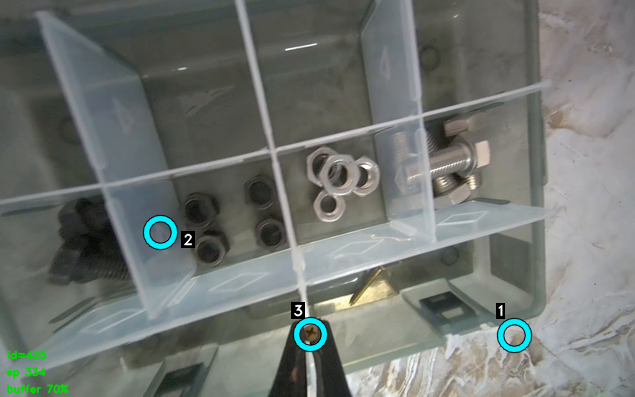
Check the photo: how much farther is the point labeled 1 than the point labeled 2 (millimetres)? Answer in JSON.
{"result_mm": 81}

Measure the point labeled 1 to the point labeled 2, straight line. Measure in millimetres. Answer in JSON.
{"result_mm": 300}

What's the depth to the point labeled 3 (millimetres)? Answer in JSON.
{"result_mm": 89}

